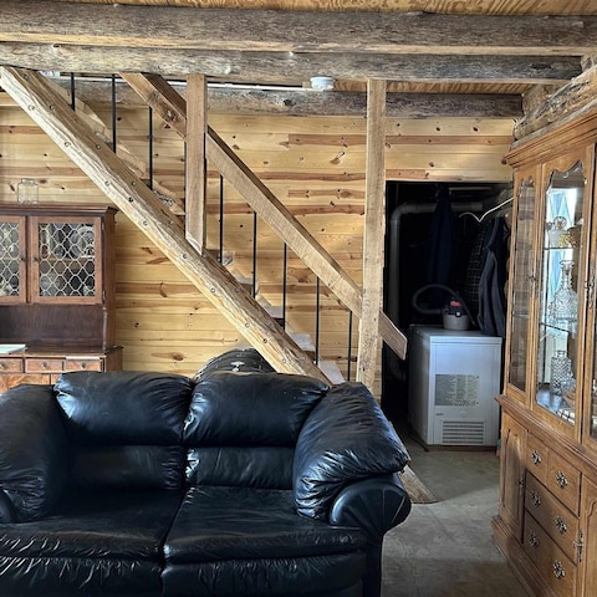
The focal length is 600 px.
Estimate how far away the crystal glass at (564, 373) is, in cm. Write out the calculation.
Opposite edges: (561, 350), (561, 396)
True size ~ 20.0 cm
Size in pixels = 396 - 350 = 46 px
Distance from the camera = focal length * true size / size in pixels = 600 * 20.0 / 46 = 260.9 cm
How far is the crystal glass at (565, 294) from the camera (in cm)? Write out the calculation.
Opposite edges: (565, 261), (565, 320)
True size ~ 25.5 cm
Size in pixels = 320 - 261 = 59 px
Distance from the camera = focal length * true size / size in pixels = 600 * 25.5 / 59 = 259.3 cm
